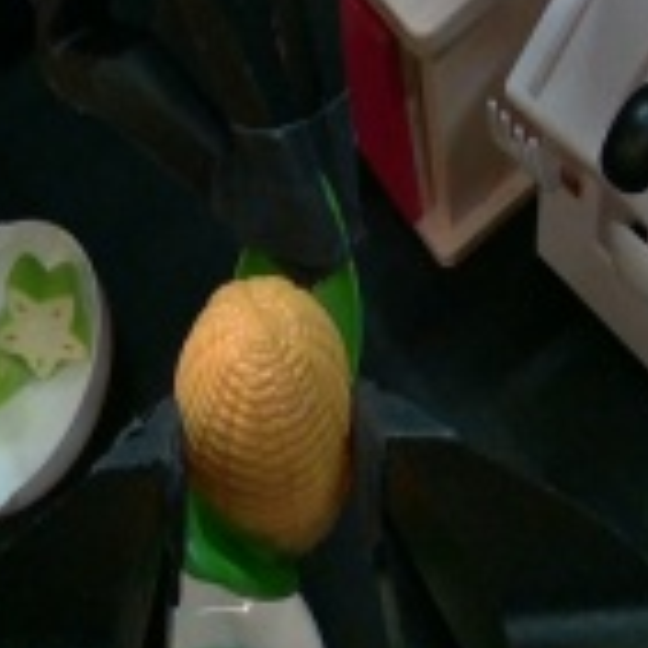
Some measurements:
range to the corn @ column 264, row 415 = 12 centimetres.
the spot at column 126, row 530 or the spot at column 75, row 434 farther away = The spot at column 75, row 434.
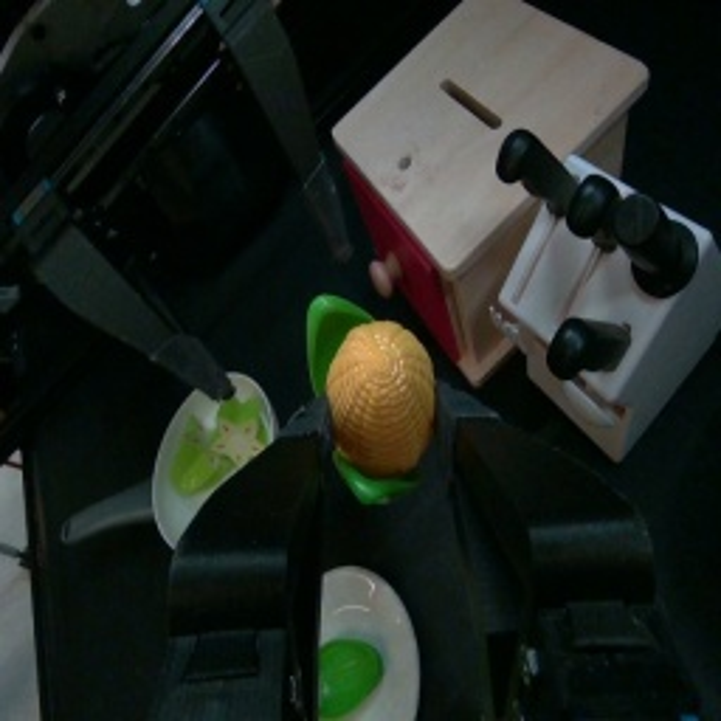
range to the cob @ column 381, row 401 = 13 centimetres.
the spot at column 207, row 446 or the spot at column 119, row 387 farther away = The spot at column 119, row 387.
